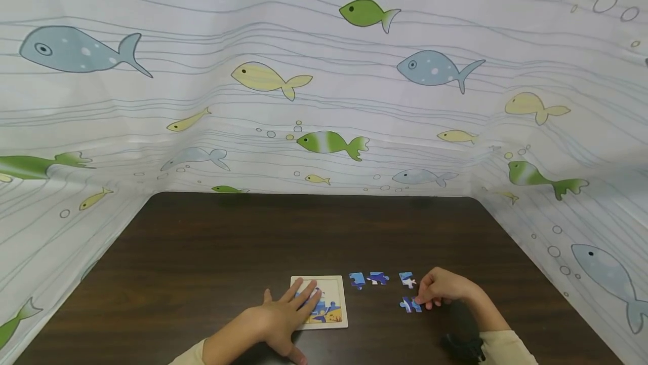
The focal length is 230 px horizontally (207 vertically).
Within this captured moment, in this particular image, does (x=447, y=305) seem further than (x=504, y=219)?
No

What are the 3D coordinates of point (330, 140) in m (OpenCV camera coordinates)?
(0.006, -0.112, 0.568)

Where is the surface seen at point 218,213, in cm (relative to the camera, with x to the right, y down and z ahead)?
(-29.4, 9.2, 62.8)

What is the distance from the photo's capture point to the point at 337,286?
493 millimetres

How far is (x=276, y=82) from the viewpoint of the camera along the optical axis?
0.45 metres

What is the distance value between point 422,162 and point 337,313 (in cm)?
42.5

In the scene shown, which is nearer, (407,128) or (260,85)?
(260,85)

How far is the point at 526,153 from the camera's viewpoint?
1.892ft

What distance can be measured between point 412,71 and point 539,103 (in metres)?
0.32

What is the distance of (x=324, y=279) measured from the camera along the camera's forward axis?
50.1 cm

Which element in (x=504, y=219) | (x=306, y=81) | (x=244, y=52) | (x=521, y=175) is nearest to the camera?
(x=244, y=52)

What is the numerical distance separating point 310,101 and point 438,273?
46.1 cm

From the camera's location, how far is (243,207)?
0.66 m

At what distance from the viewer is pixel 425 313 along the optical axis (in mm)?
460

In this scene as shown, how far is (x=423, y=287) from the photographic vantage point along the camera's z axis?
0.49 meters

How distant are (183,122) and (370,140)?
39.6 cm

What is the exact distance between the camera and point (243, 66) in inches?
16.71

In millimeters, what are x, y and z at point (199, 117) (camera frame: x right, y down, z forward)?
(-260, -145, 472)

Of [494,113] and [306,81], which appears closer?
[306,81]

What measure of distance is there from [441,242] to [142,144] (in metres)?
0.72

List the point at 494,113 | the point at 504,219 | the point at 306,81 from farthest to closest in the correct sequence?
the point at 504,219, the point at 494,113, the point at 306,81

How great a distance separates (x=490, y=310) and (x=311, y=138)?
1.623ft

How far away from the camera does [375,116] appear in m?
0.52
